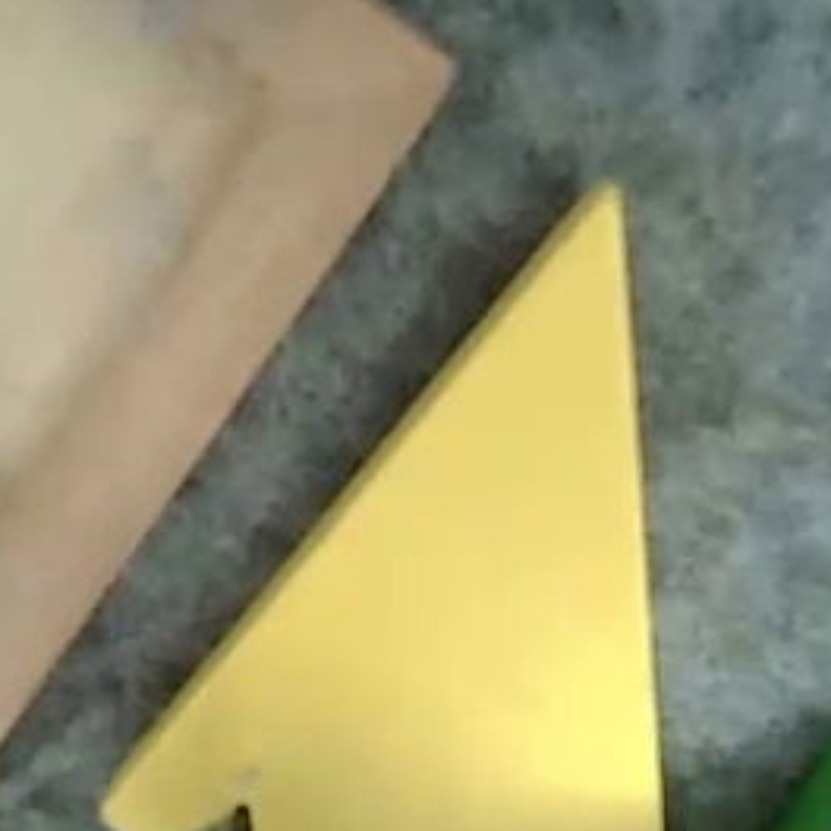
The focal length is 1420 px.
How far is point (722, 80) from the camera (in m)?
0.11
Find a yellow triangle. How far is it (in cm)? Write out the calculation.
Pixel: (429, 709)
Endpoints: (168, 713), (652, 683)
Size in the image = √((652 − 168)² + (713 − 683)²) = 485 px
Real size ≈ 4.4 cm
Depth = focal length × real size / size in the image = 1420 × 4.4 / 485 = 12.9 cm
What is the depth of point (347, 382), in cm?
12.2
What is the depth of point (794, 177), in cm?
11.1
